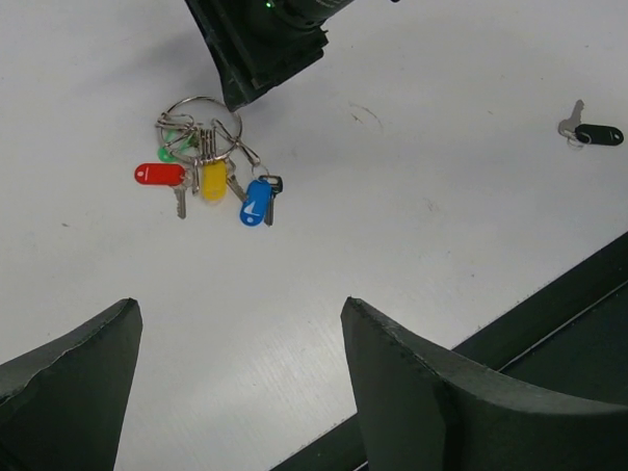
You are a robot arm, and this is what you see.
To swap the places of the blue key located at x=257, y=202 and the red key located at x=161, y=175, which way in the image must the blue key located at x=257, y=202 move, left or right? left
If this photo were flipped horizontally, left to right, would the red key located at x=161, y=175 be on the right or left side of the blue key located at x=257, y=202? right
